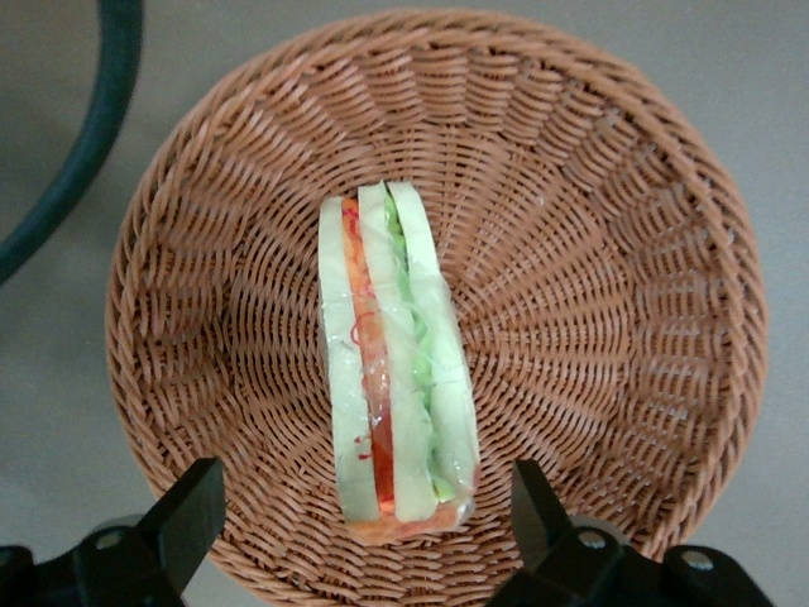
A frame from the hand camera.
1. Hey, can you tell me whether the basket at [607, 316] is closer to the camera or farther from it than the sandwich?
farther
2. Does the basket at [607, 316] sit left of your fingertips? Write 1 for yes and 0 for no.
0
3. Looking at this image, is the sandwich placed to the right or the left of the basket at [607, 316]?
left
